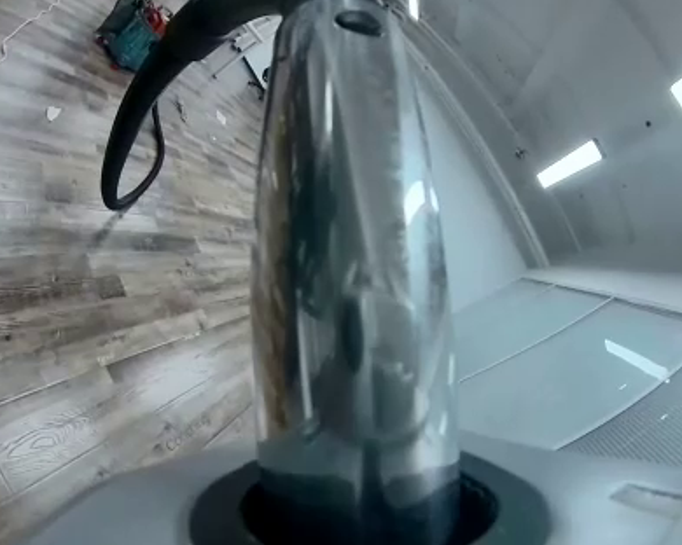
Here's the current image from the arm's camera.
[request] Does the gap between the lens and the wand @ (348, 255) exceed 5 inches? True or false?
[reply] false
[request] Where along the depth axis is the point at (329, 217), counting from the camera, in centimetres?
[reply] 6.6 centimetres
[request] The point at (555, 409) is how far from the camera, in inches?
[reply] 43.1 inches
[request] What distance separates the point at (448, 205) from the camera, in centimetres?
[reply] 409.1 centimetres
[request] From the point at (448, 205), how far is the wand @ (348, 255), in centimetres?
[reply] 452.6 centimetres
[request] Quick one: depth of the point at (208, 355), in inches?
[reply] 40.4 inches
